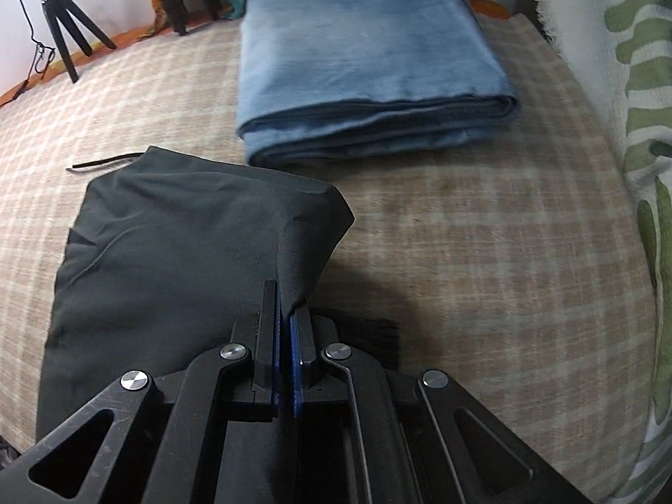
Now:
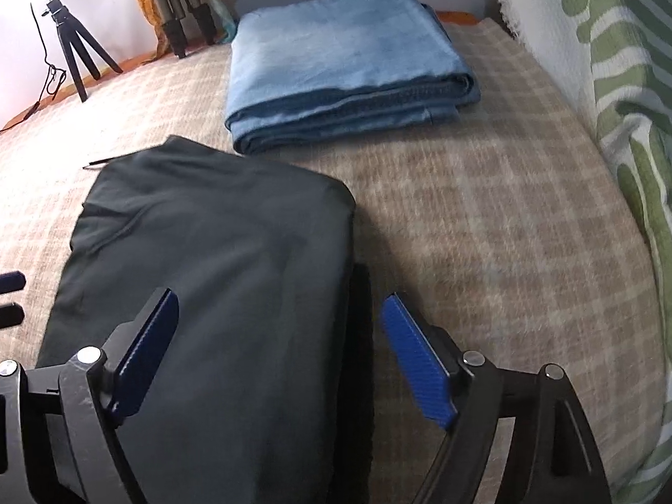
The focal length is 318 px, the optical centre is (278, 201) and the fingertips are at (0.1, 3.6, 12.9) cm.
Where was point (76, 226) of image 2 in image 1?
[67, 242]
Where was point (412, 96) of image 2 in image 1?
[451, 114]
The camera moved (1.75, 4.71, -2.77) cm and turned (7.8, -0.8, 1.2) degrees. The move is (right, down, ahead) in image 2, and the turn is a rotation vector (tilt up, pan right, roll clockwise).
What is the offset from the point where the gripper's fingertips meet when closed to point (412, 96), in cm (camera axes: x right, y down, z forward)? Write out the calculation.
Same point in image 1: (451, 114)
Lens distortion: large, but it has little effect on this depth
Without the rotation = (451, 114) rotated by (-7.8, 0.8, -1.2) degrees = (450, 155)
Shift in y = 155 - 96 = 59 px
Pixels from centre = 155 - 201 = -46 px
Depth = (focal length * move down - pixels from centre * move ahead) / shift = (318 * 4.71 - (-46) * (-2.77)) / 59 = (1497.78 - 127.42) / 59 = 1370.36 / 59 = 23.2 cm
Right of the camera ≈ 10.9 cm
Down from the camera ≈ -8.5 cm
Offset = (right, down, depth) - fingertips = (10.9, -8.5, 23.2) - (0.1, 3.6, 12.9) = (10.8, -12.1, 10.3) cm
Between the fingers? no
